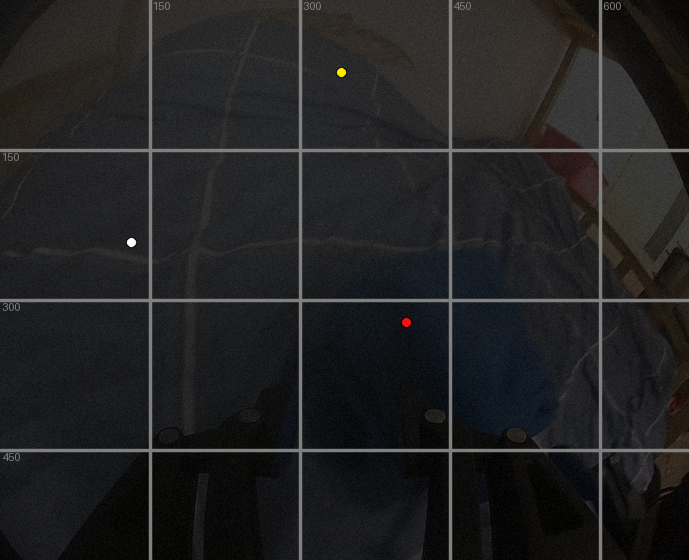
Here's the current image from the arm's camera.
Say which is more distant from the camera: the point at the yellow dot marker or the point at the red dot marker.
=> the point at the yellow dot marker
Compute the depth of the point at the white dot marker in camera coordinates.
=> 0.192 m
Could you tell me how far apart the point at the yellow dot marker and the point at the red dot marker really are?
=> 0.603 m
